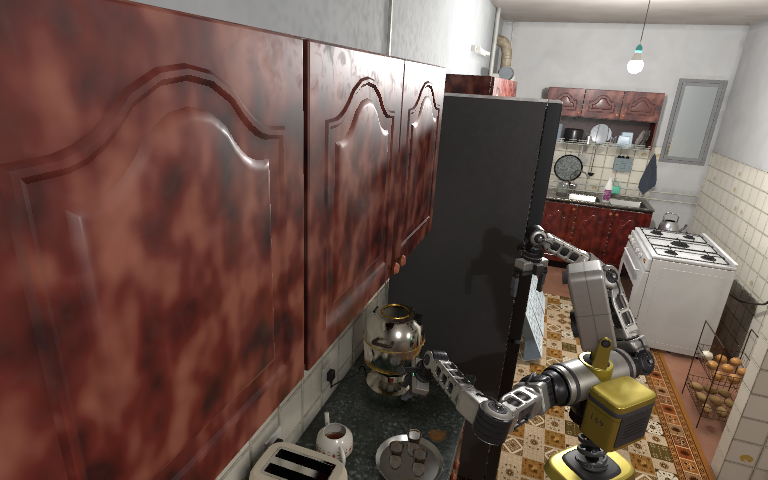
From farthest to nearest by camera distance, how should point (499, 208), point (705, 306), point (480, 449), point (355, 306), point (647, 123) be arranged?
point (647, 123), point (705, 306), point (480, 449), point (499, 208), point (355, 306)

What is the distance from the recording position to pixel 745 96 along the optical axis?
14.788 ft

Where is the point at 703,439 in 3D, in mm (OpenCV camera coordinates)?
(2074, 1295, 2949)

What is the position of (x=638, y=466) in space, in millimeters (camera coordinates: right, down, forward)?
(1512, 1346, 2700)

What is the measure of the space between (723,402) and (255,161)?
157.99 inches

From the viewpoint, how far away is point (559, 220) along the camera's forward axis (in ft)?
17.701

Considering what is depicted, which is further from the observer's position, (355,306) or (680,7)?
(680,7)

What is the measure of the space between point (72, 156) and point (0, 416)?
20.5 centimetres

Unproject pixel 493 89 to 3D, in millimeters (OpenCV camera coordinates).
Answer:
(648, -891, 2689)

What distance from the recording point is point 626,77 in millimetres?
5189

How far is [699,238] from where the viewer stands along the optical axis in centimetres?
421.2

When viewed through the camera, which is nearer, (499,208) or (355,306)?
(355,306)

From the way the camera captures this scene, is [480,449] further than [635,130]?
No

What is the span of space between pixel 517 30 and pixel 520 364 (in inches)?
155.56

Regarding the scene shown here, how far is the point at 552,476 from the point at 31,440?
58.30 inches

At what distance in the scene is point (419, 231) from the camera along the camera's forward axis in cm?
157.8

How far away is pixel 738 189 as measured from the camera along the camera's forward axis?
4296 mm

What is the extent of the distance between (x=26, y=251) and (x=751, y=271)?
4811 mm

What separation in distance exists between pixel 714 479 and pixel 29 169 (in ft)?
11.436

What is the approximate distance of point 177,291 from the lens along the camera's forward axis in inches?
19.42

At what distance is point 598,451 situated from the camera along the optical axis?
4.790ft

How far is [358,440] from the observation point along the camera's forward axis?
163.1 cm

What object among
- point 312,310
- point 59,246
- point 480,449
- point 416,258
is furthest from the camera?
point 480,449
